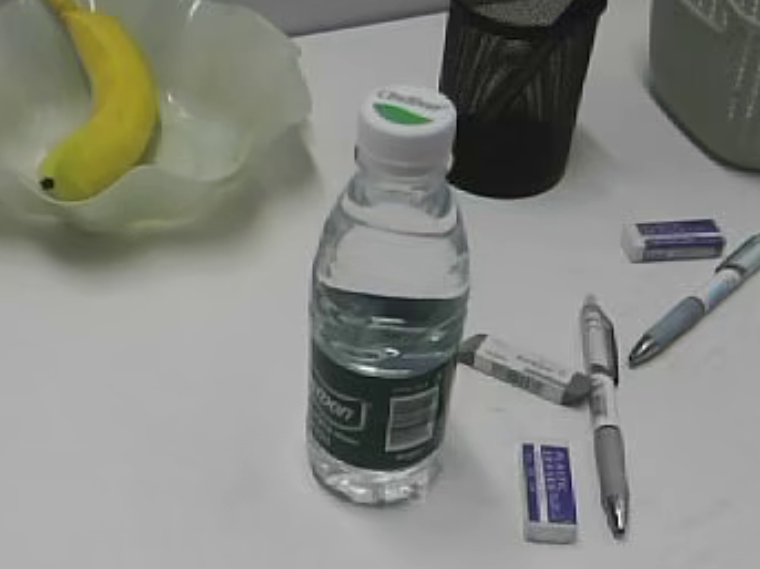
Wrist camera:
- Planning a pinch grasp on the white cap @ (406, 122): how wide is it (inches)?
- 1.2 in
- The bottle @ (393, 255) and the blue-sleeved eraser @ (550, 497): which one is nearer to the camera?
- The bottle
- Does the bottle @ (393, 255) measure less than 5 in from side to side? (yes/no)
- Yes
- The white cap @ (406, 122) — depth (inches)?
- 13.5 in
